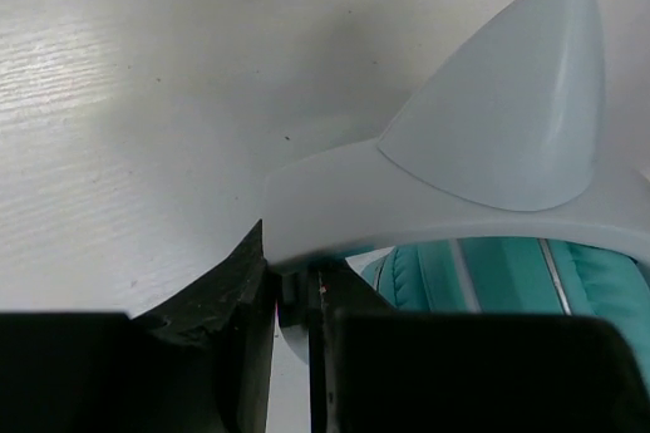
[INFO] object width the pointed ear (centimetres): 4.1
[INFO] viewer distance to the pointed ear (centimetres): 9.6
